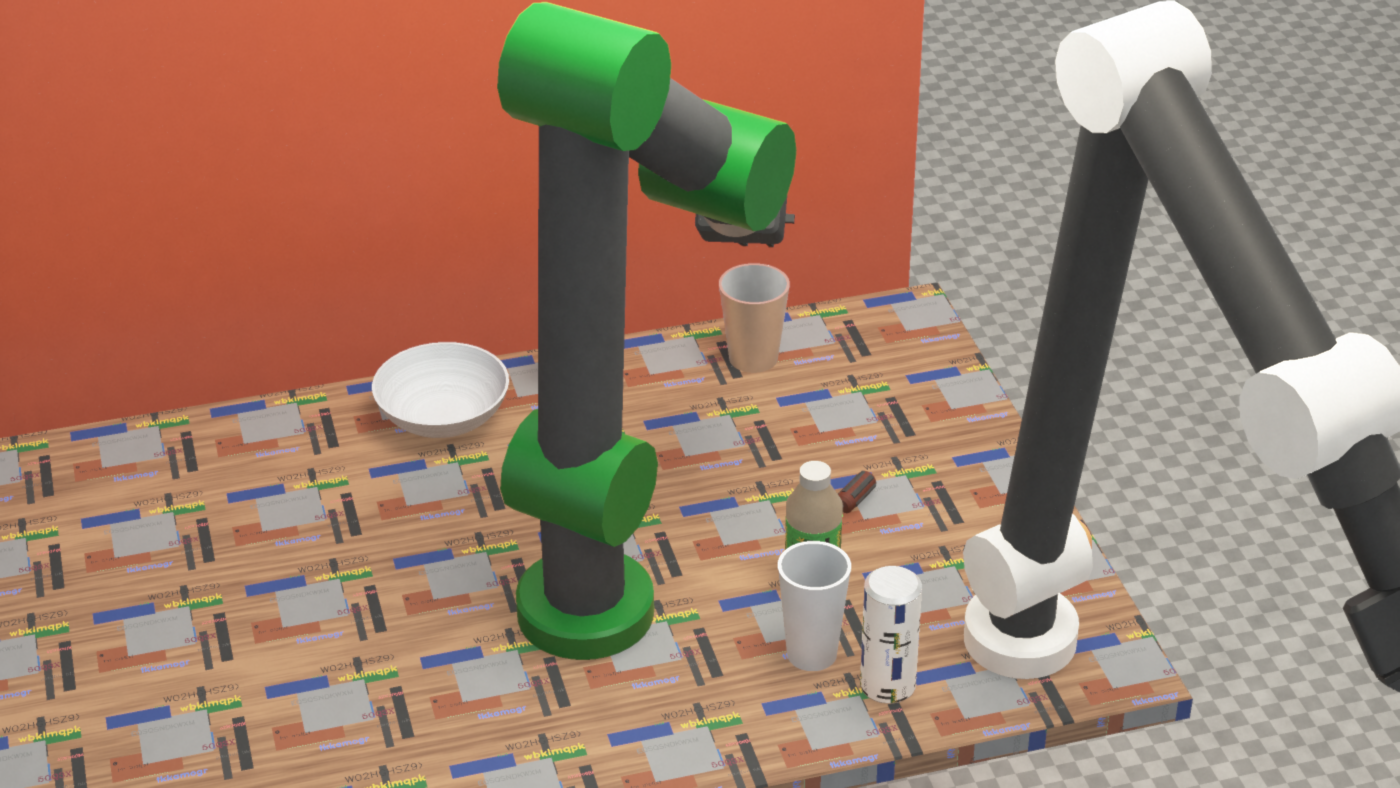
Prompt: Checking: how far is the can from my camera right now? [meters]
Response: 2.33

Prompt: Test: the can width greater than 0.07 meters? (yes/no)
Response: No

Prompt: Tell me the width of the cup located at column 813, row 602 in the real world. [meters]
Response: 0.06

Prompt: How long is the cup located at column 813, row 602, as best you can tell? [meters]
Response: 0.12

